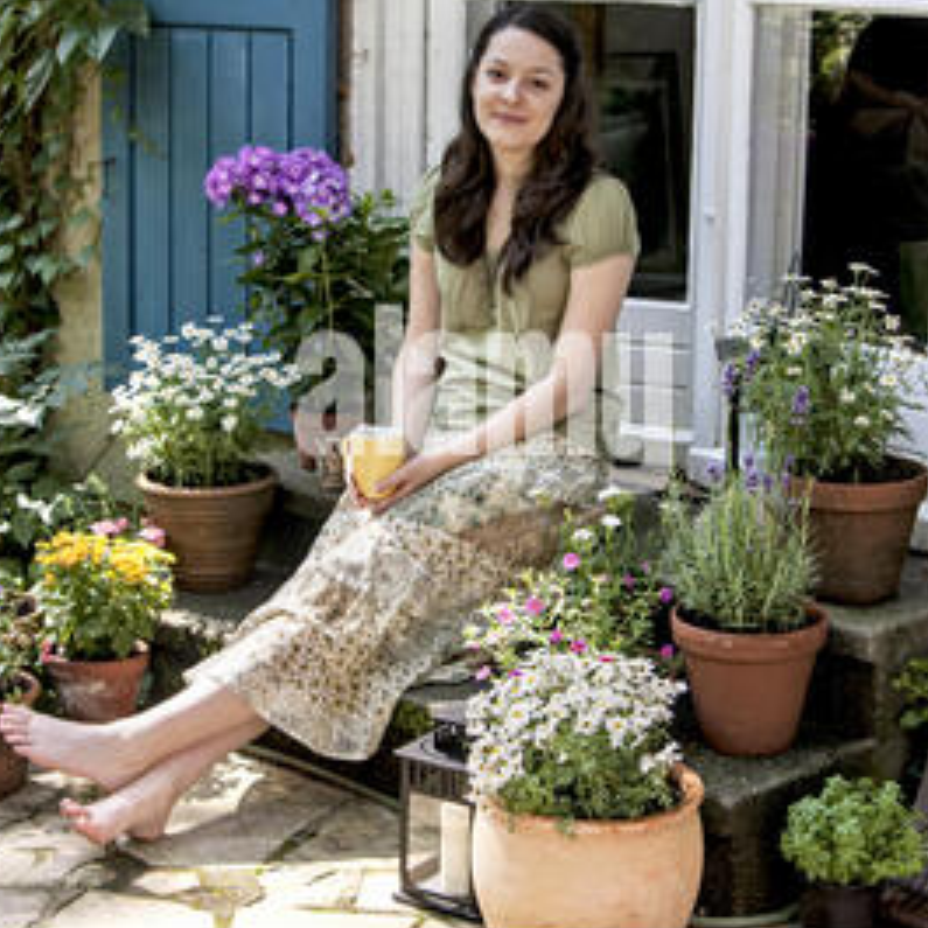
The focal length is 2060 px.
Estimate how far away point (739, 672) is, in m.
3.402
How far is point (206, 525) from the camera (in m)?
4.275
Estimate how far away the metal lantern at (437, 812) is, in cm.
341.4
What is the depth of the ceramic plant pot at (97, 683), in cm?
399.0
